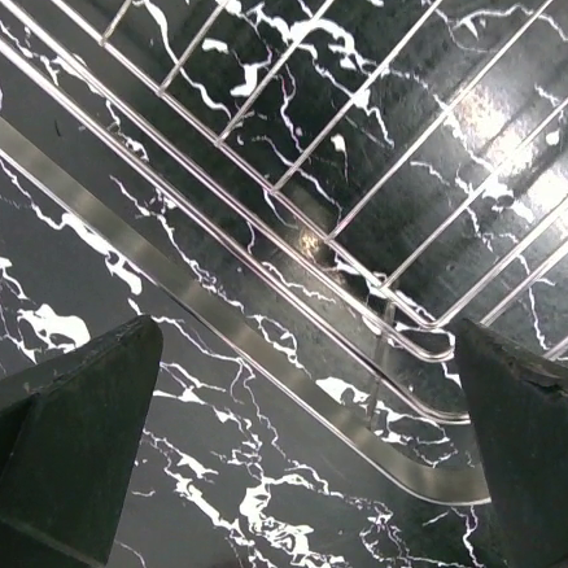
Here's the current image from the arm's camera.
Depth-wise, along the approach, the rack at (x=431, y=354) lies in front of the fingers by 4.4 centimeters.
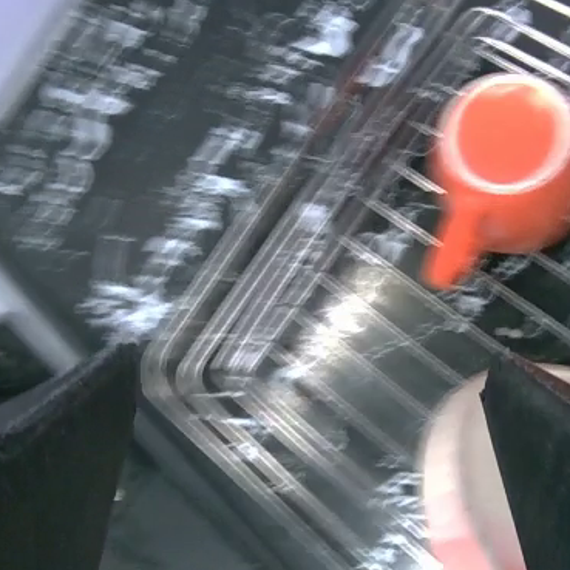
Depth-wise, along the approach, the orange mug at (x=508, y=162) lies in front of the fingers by 14.1 centimeters.
